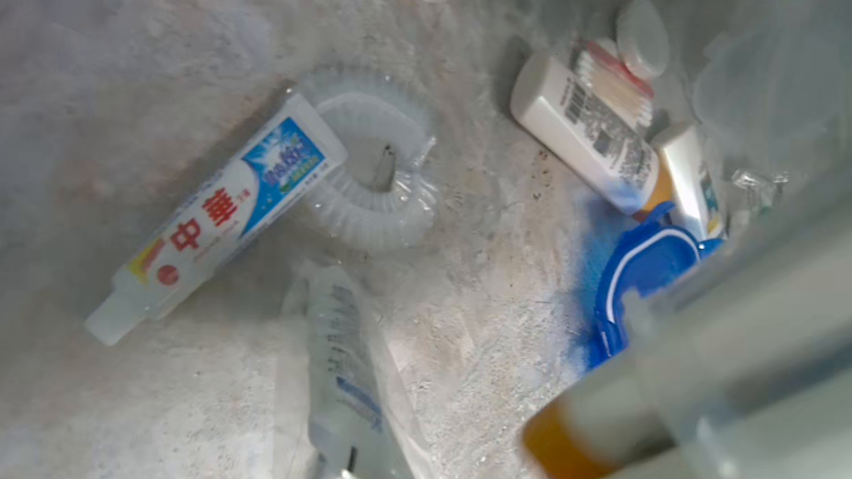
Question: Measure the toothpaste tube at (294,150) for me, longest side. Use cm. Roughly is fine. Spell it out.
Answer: Eleven centimetres.

